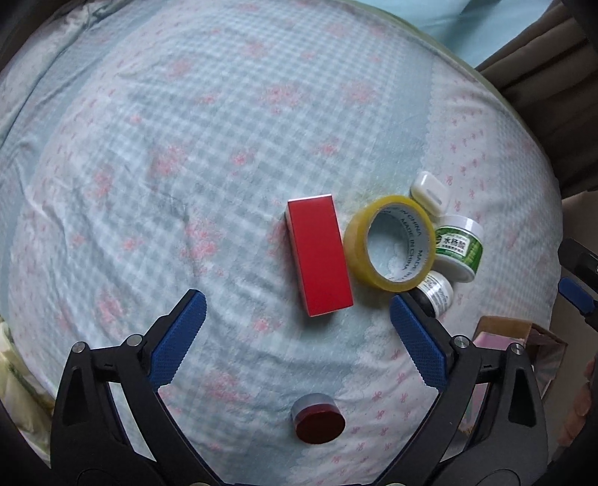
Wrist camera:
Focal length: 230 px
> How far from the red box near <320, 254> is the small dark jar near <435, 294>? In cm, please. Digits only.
13.9
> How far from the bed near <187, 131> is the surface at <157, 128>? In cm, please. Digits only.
5.2
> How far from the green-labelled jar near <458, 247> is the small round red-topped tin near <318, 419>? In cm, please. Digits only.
24.1
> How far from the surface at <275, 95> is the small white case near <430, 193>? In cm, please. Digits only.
25.3
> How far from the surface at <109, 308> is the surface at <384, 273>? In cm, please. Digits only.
34.1
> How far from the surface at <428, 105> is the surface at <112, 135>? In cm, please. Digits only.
53.8
